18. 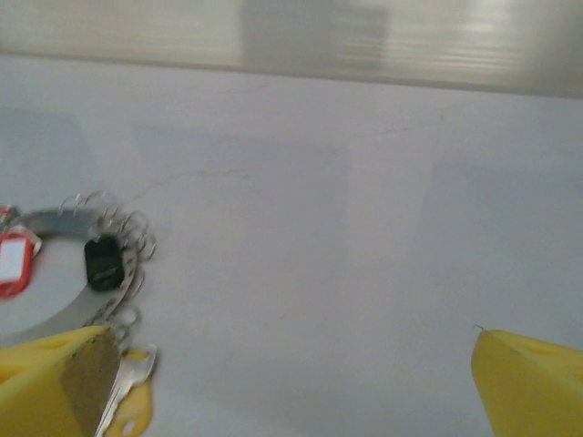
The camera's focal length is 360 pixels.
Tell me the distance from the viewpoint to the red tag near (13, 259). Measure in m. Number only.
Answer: 0.241
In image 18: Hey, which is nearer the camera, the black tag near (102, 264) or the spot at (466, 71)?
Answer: black tag near (102, 264)
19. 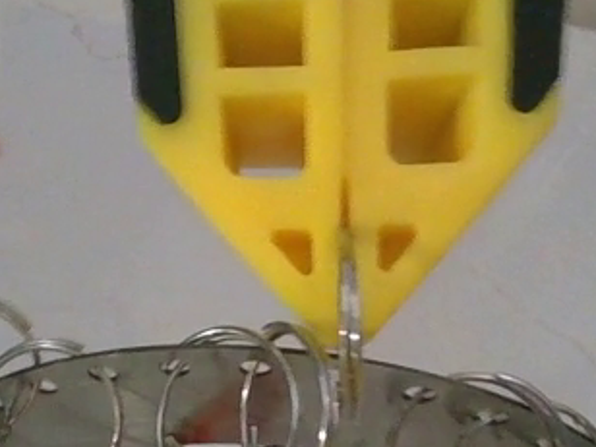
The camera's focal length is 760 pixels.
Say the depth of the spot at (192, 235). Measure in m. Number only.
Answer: 0.374
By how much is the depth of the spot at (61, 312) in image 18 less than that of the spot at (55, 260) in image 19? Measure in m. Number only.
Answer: 0.120
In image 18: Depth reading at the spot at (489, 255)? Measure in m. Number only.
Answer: 0.235
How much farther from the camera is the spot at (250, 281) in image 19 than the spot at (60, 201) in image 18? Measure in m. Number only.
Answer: 0.070
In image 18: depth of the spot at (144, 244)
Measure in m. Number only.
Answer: 0.254
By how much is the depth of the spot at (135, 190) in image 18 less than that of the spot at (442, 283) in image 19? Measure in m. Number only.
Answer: 0.110
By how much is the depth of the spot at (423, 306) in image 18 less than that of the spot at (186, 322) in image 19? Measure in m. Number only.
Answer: 0.125
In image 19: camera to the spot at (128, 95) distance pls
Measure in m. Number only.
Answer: 0.445
